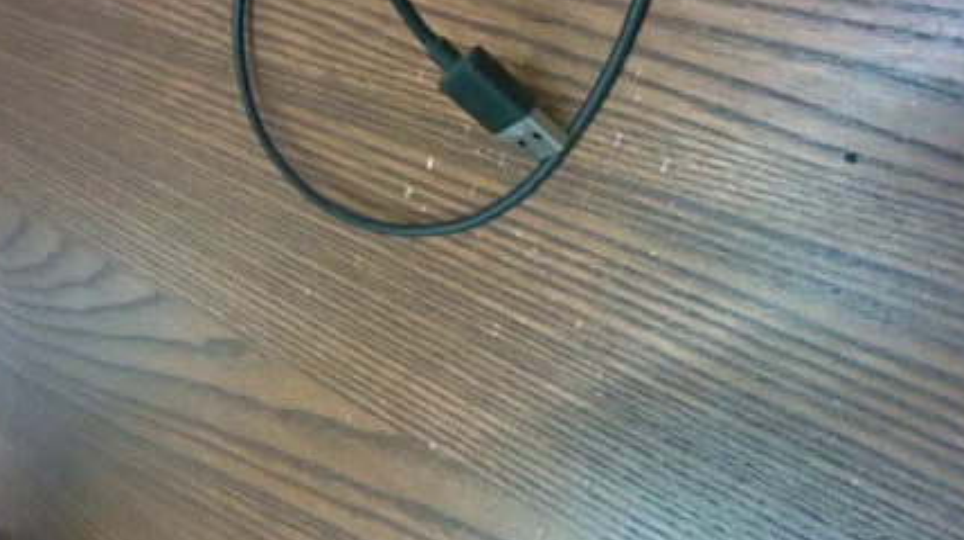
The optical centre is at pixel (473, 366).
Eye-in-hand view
how far is the grey connector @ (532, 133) from the camera along each axis (x right, y down, z forward)? give three numbers in millimetres.
[14, -54, 170]

Give me the signed offset of the plug from the camera along each of the axes x right, y down, z forward, in millimetres.
[3, -61, 162]

